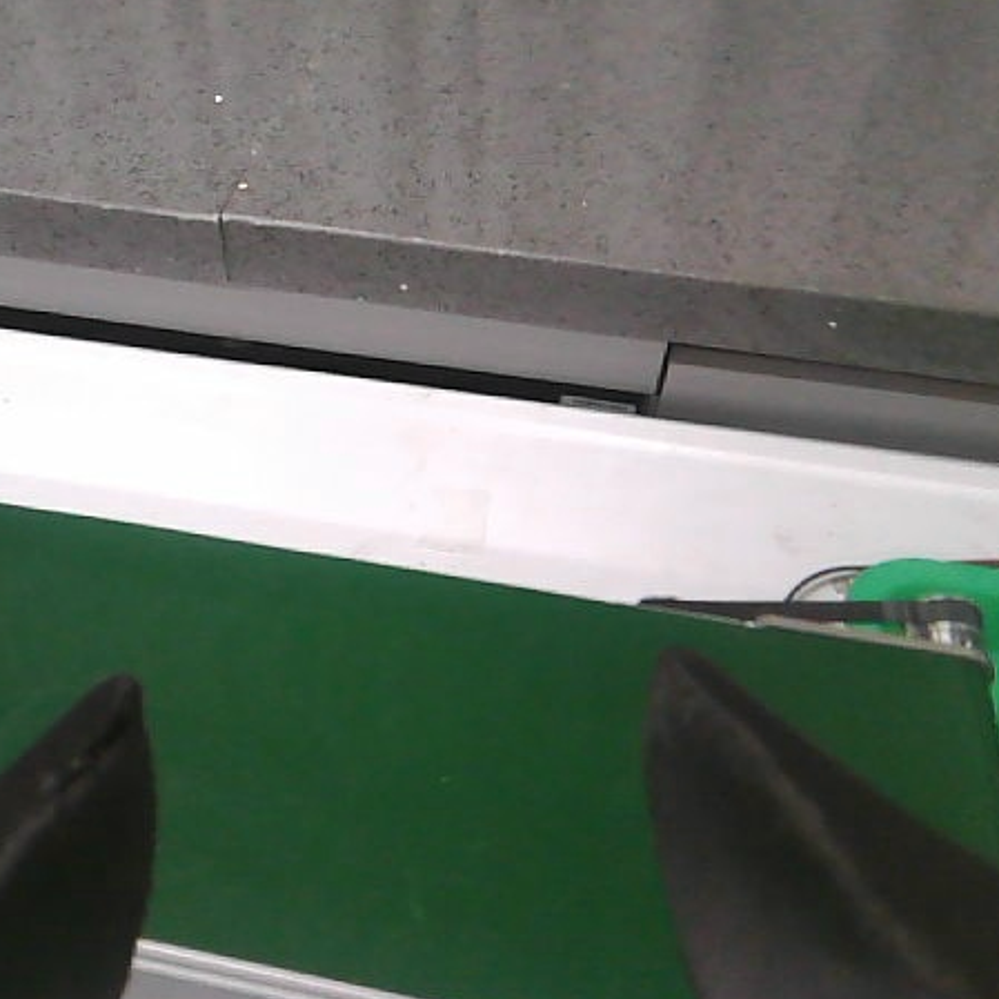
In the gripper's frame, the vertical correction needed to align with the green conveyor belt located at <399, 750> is 5.7 inches down.
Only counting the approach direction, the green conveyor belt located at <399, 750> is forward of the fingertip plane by 7.8 inches.
